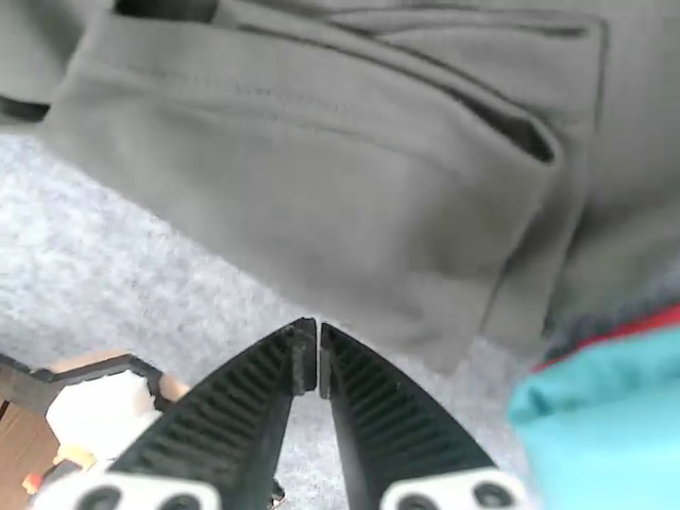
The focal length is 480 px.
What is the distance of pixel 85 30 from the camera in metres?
0.134

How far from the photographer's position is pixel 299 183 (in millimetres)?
152

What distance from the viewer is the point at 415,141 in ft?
0.447

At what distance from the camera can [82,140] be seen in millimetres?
151

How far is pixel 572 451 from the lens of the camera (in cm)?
13.4

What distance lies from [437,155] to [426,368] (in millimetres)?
93

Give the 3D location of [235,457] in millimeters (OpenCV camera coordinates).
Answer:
(-20, 35, 84)

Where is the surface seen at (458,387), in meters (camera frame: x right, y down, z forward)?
(0.044, 0.054, 0.197)

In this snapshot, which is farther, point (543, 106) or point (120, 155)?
point (120, 155)

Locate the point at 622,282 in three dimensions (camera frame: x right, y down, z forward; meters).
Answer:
(0.086, 0.008, 0.153)

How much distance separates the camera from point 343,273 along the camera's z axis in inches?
6.58

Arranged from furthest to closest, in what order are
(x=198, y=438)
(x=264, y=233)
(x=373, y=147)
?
(x=264, y=233) > (x=373, y=147) > (x=198, y=438)

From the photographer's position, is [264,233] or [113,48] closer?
[113,48]

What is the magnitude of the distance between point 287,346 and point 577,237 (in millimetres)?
93

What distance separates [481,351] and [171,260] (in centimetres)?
12.3

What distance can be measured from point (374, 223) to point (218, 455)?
8.9 cm

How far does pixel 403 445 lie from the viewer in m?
0.088

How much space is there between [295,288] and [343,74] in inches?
3.06

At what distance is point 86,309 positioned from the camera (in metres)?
0.208

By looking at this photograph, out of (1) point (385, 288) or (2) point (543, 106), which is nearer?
(2) point (543, 106)

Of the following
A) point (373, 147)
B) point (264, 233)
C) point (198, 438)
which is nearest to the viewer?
point (198, 438)

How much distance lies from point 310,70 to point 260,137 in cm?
2.7

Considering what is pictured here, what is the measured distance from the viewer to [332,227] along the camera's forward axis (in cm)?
15.8
